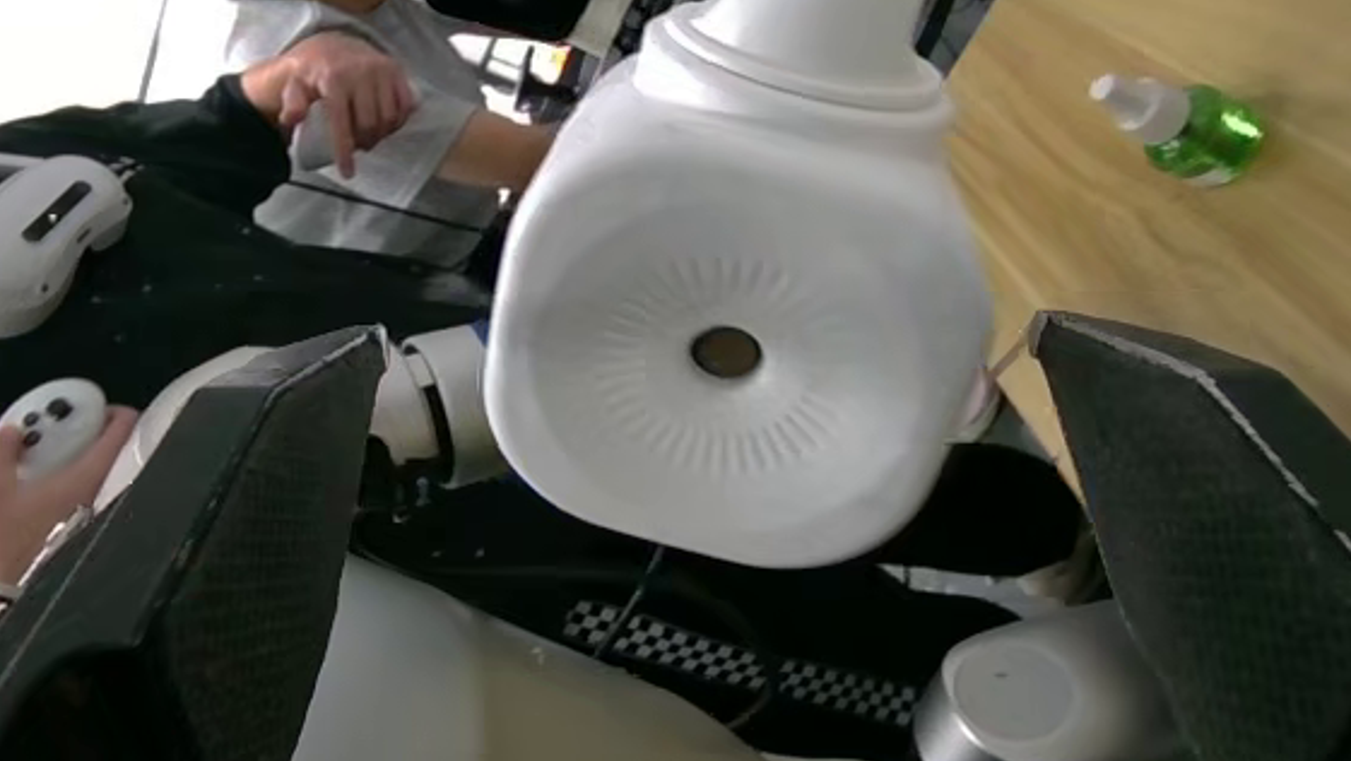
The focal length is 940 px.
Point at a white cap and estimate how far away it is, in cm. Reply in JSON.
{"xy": [1149, 109], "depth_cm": 42.6}
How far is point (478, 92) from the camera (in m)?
1.030
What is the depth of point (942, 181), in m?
0.099
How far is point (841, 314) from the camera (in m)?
0.101
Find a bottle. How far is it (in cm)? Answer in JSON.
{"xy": [1202, 138], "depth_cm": 42.5}
